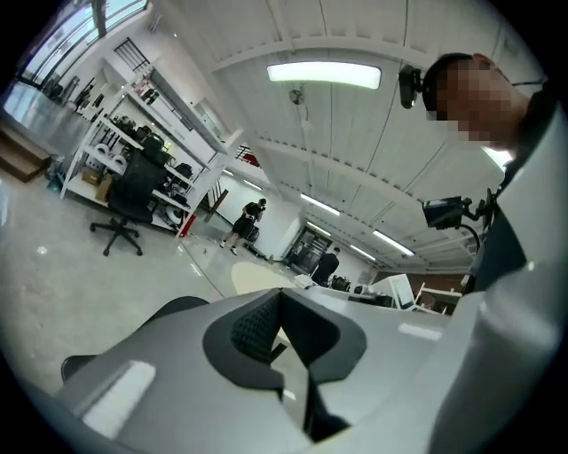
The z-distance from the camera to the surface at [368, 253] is 183.1 in.
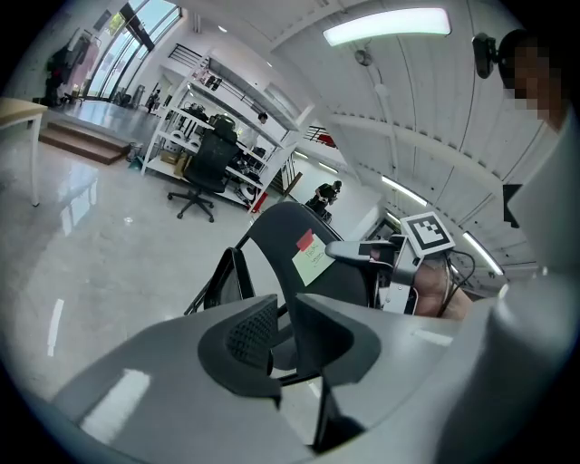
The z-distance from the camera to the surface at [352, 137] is 113.3 in.
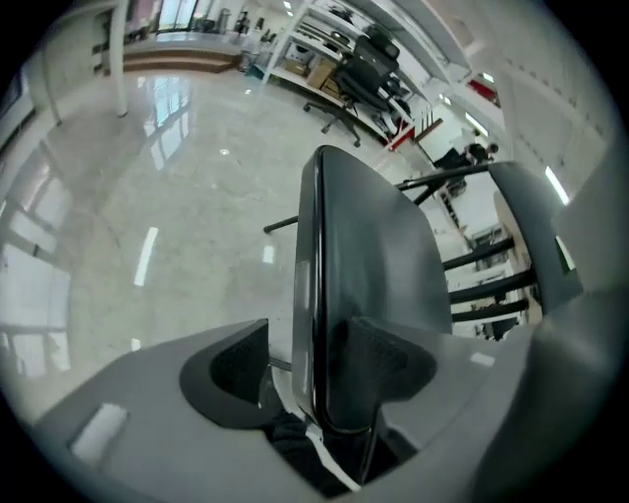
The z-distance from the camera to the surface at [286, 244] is 22.5 in.
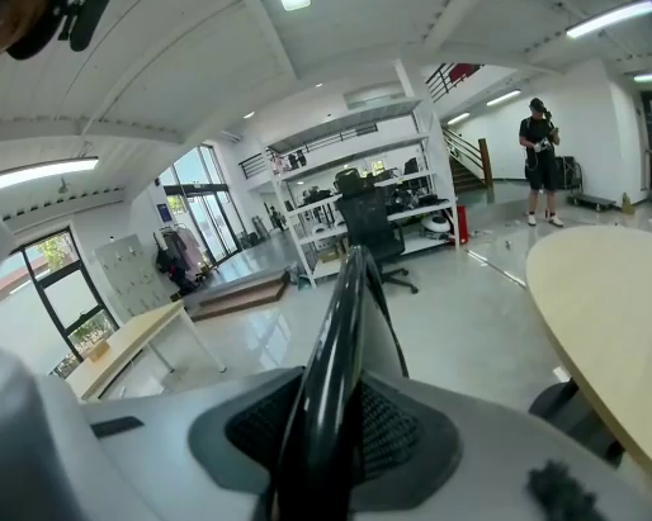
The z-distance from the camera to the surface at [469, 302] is 50.6 in.
